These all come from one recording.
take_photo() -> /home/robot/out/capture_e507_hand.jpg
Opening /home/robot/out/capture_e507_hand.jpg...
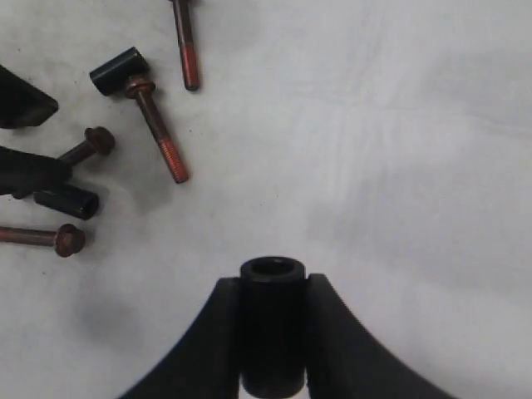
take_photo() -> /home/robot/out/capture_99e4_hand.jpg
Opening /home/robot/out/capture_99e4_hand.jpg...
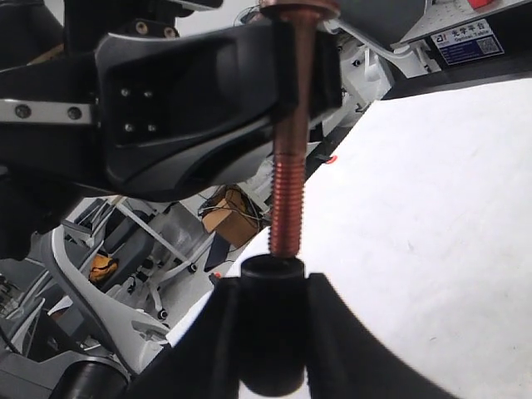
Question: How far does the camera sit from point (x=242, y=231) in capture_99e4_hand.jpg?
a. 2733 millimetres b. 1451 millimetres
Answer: a. 2733 millimetres

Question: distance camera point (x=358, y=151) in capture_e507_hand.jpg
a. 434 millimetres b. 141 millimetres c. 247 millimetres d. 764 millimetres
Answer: c. 247 millimetres

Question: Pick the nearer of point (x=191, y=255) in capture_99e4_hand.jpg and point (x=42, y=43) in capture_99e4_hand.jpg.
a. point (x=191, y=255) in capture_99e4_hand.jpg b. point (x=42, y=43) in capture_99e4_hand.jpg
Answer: b. point (x=42, y=43) in capture_99e4_hand.jpg

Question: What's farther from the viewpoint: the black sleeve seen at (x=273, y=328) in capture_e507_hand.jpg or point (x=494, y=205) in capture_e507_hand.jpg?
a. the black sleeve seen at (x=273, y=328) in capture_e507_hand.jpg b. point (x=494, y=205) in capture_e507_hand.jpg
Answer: b. point (x=494, y=205) in capture_e507_hand.jpg

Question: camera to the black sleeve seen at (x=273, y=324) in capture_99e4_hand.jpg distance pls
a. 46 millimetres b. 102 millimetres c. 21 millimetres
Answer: b. 102 millimetres

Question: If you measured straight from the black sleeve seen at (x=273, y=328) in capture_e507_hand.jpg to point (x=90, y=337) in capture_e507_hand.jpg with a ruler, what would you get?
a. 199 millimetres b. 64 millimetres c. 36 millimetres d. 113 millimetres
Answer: a. 199 millimetres

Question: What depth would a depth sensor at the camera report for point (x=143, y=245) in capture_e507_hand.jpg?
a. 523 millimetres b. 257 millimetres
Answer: b. 257 millimetres

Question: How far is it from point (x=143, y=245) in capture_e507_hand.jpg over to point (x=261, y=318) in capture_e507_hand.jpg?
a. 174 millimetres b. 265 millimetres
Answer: a. 174 millimetres

